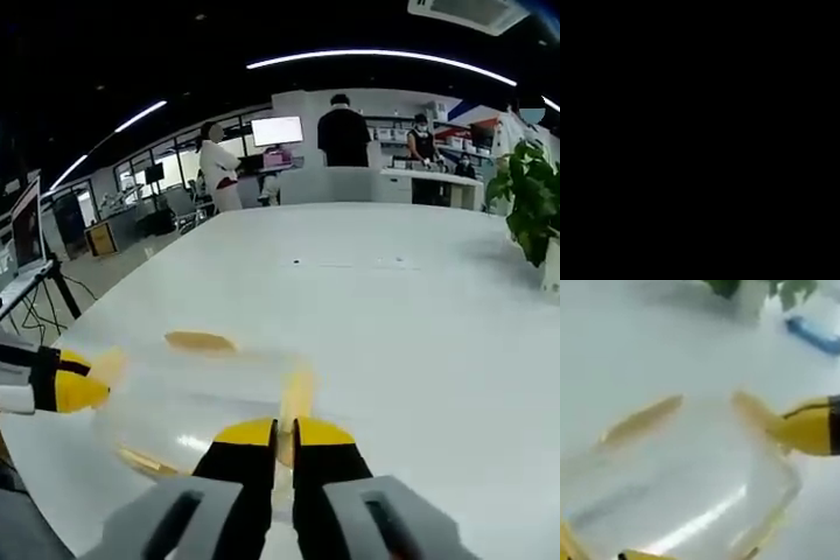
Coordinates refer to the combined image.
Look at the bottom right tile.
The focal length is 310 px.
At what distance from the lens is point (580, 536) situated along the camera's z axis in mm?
192

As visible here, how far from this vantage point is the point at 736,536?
0.235 meters

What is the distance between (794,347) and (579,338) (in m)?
0.472

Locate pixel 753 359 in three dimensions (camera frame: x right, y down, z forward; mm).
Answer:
(101, -106, 547)

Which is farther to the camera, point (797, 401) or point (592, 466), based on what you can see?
point (797, 401)

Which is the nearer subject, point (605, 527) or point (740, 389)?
point (605, 527)

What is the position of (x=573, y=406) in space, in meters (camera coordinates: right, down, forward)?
(-0.135, -0.014, 0.312)

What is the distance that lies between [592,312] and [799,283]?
0.540m

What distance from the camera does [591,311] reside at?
544mm

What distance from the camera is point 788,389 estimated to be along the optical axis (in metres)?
0.491

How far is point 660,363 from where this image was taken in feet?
1.441

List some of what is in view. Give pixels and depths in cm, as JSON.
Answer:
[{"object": "container", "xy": [666, 496], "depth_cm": 24.5}]

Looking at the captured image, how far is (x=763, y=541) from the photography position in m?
0.249

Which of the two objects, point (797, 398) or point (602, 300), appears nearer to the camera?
point (797, 398)

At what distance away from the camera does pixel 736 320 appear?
0.717 m

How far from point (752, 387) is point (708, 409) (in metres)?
0.118

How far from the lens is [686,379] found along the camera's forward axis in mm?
423

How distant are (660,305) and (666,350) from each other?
0.768ft
